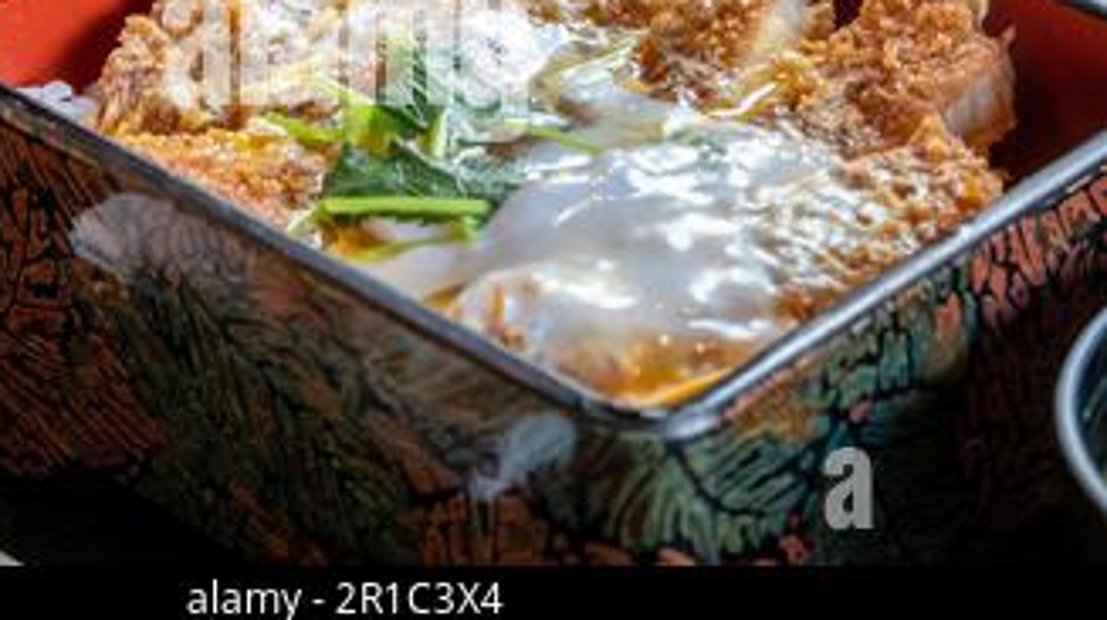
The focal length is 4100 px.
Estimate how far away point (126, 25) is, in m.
0.618
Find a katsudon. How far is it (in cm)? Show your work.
Position in the image: (573, 120)
Endpoints: (72, 99), (1000, 174)
Size in the image = sqrt((1000 - 72)^2 + (174 - 99)^2) = 931 px
Physical size ≈ 13.5 cm
Distance = focal length * physical size / size in the image = 4100 * 13.5 / 931 = 59.5 cm
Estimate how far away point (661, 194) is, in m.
0.568
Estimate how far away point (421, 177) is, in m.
0.579
